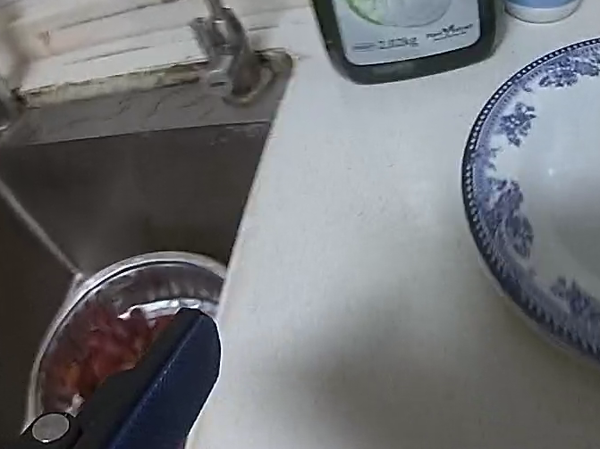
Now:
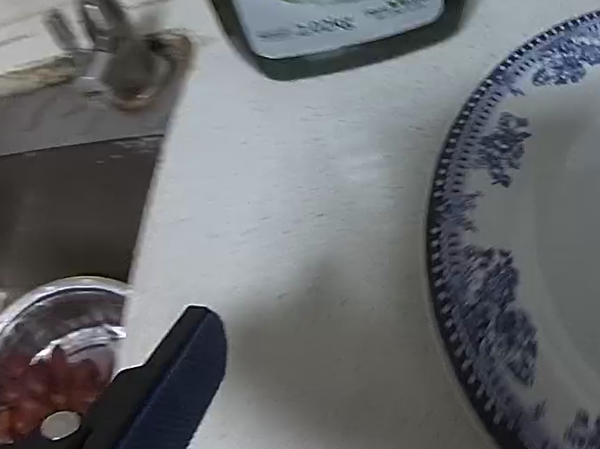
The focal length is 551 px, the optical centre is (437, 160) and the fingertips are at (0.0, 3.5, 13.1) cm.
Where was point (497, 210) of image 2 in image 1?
[512, 160]
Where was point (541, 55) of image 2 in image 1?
[546, 68]
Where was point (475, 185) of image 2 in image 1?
[496, 143]
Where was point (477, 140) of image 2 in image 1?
[497, 119]
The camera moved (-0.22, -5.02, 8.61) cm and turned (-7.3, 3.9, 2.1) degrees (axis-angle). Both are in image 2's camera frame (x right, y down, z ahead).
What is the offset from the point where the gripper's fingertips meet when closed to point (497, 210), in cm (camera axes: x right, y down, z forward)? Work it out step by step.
Same point in image 1: (512, 160)
Lens distortion: small
Corrected for the turn = (512, 160) rotated by (7.3, -3.9, -2.1) degrees = (473, 88)
Shift in y = 88 - 210 = -122 px
Pixels from centre = 88 - 160 = -72 px
Depth = (focal length · move down - pixels from centre · move ahead) / shift = (551 · (-5.02) - (-72) · 8.61) / (-122) = (-2766.02 - (-619.92)) / (-122) = -2146.1 / (-122) = 17.6 cm
Right of the camera = (x - centre x) · depth / focal length = (497 - 437) · 17.6 / 551 = 1.9 cm
Down from the camera = (y - centre y) · depth / focal length = (210 - 160) · 17.6 / 551 = 1.6 cm
From the fingertips = (right, down, depth) - fingertips = (1.9, 1.6, 17.6) - (0.0, 3.5, 13.1) = (1.9, -1.9, 4.5) cm
Between the fingers? no
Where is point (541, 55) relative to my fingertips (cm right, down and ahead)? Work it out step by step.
Same point in image 1: (546, 68)
Lens distortion: small
Corrected for the turn = (546, 68) rotated by (7.3, -3.9, -2.1) degrees = (505, -8)
Shift in y = -8 - 55 = -63 px
Pixels from centre = -8 - 160 = -168 px
Depth = (focal length · move down - pixels from centre · move ahead) / shift = (551 · (-5.02) - (-168) · 8.61) / (-63) = (-2766.02 - (-1446.48)) / (-63) = -1319.54 / (-63) = 20.9 cm
Right of the camera ≈ 4.1 cm
Down from the camera ≈ -4.1 cm
From the fingertips = (right, down, depth) - fingertips = (4.1, -4.1, 20.9) - (0.0, 3.5, 13.1) = (4.1, -7.6, 7.8) cm
Between the fingers? no
